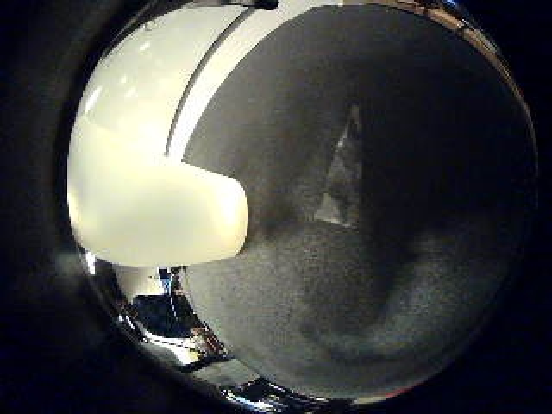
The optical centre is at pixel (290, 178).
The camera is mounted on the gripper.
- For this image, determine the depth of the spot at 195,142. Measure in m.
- 0.385 m
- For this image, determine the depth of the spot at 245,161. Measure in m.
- 0.118 m
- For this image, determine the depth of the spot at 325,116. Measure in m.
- 0.077 m
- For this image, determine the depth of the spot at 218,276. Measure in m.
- 0.116 m
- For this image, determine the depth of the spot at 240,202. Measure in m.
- 0.088 m
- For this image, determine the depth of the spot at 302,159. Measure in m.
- 0.079 m
